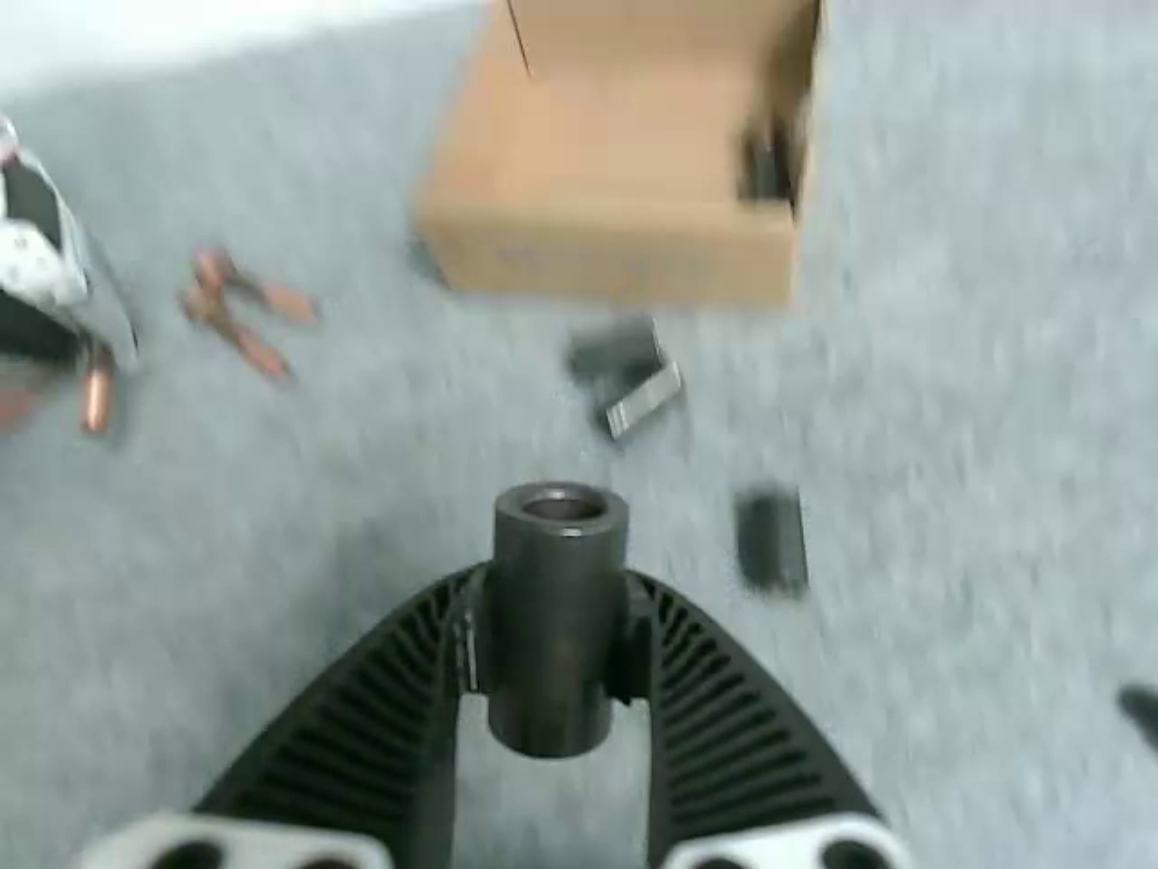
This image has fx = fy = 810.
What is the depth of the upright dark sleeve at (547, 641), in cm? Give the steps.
Actual size ≈ 4.0 cm
Edges: (530, 756), (571, 482)
Apparent size = √((571 - 530)² + (756 - 482)²) = 277 px
Depth = focal length · actual size / apparent size = 810 · 4.0 / 277 = 11.7 cm
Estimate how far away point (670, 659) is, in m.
0.106
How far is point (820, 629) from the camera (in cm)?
26.9
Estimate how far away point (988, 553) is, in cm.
26.8
